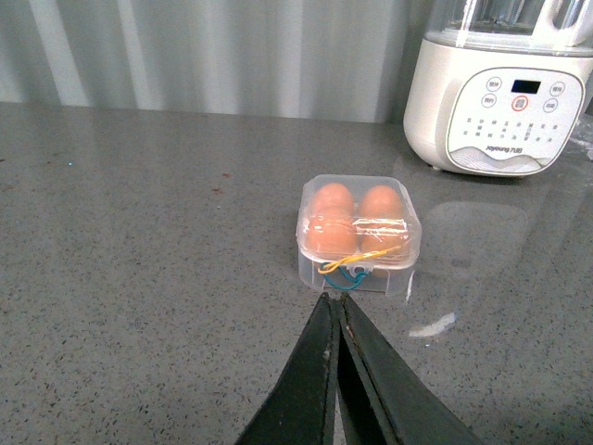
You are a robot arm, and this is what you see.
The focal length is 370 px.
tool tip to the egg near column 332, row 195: 23.2 cm
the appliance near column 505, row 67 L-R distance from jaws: 23.2 cm to the right
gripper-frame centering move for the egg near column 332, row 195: 2.3 cm to the right and 6.9 cm down
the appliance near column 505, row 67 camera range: 42.0 cm
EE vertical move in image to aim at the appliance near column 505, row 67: up
